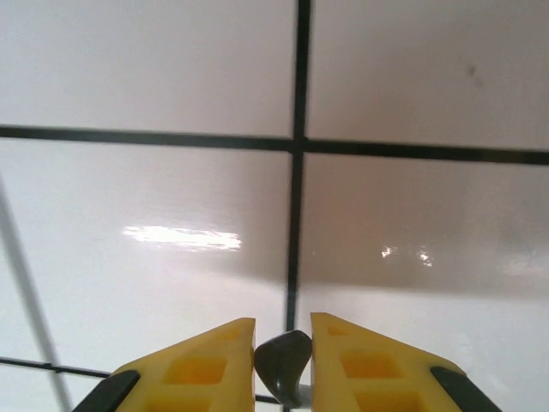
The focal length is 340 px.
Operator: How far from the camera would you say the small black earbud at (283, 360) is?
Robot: 0.091 metres
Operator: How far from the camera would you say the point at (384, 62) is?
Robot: 0.080 metres
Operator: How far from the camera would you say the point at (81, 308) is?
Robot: 0.126 metres
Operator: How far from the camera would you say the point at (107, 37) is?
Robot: 0.087 metres
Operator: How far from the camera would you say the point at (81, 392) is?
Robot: 0.147 metres
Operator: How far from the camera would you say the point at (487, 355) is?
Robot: 0.108 metres
